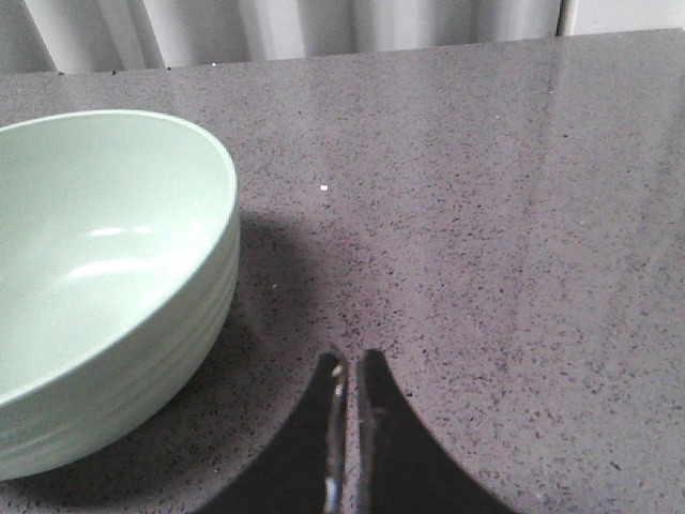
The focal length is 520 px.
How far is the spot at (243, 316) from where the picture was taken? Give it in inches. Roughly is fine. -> 12 in
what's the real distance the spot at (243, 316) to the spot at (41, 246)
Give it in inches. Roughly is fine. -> 5 in
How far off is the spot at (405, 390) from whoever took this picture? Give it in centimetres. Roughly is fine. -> 25 cm
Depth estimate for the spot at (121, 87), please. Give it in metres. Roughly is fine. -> 0.55 m
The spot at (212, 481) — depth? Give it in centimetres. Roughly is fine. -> 22 cm
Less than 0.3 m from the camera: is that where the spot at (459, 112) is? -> nope
